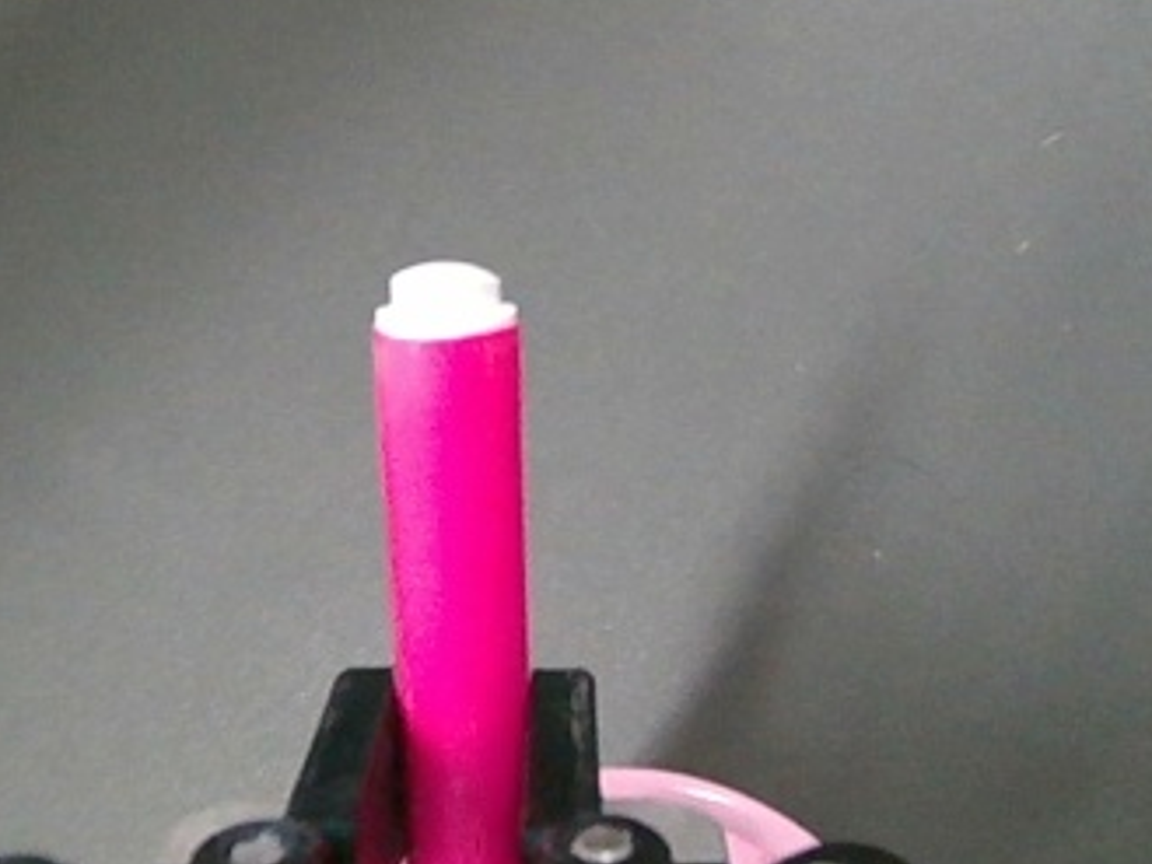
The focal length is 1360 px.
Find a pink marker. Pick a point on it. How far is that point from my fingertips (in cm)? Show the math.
Where the fingertips would meet: at (468, 811), depth ≈ 16.4 cm
Pink marker: at (446, 334), depth ≈ 14.5 cm
Forward = object depth - fingertip depth = 14.5 - 16.4 = -1.9 cm
Right of the fingertips ≈ -0.1 cm
Down from the fingertips ≈ -5.8 cm
Total distance = √(forward² + right² + down²) = √((-1.9)² + (-0.1)² + (-5.8)²) = 6.1 cm
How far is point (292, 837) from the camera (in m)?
0.121
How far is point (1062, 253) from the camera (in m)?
0.309
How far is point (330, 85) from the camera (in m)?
0.343
